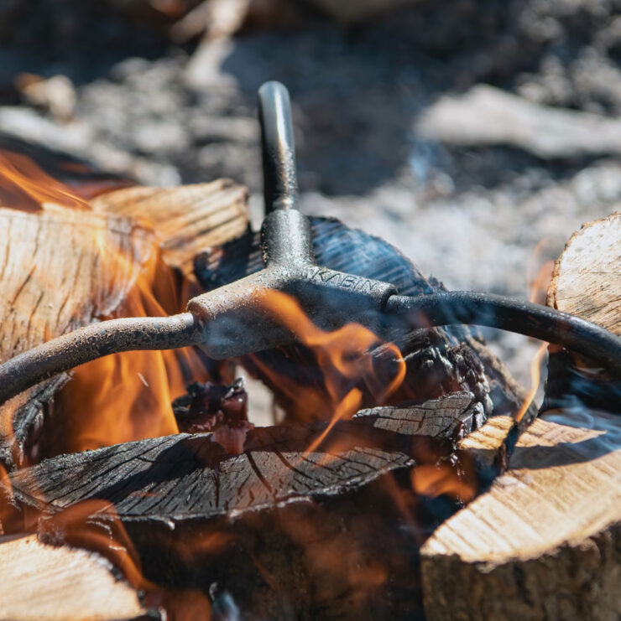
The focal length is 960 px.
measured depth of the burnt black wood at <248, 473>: 32.6 cm.
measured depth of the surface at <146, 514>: 31.2 cm.
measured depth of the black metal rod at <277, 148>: 41.6 cm.
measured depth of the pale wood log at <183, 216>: 47.6 cm.
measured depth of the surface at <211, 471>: 32.9 cm.
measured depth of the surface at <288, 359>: 40.7 cm.
